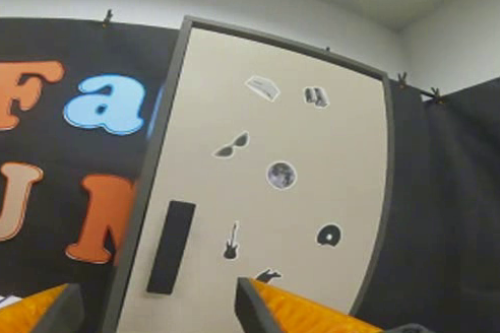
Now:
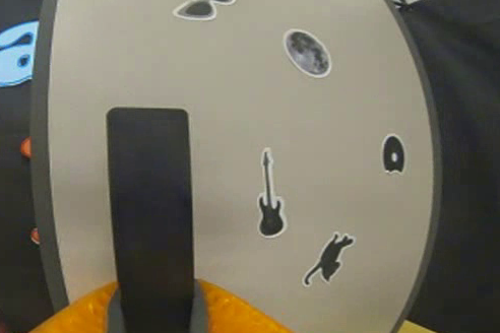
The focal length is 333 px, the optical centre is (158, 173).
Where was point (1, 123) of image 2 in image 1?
[70, 157]
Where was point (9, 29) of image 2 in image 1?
[94, 78]
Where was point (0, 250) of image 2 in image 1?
[36, 256]
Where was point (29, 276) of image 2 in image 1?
[53, 283]
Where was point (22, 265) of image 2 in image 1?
[51, 273]
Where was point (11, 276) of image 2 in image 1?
[38, 280]
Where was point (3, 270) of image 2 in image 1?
[33, 273]
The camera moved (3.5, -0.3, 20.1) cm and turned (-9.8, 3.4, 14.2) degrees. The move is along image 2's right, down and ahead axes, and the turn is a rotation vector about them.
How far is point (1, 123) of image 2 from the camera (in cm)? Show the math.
Same point in image 1: (70, 157)
Lens distortion: too large to triangulate
Estimated depth: about 75.4 cm
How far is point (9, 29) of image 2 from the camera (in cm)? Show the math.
Same point in image 1: (94, 78)
Lens distortion: too large to triangulate
Estimated depth: about 76.6 cm
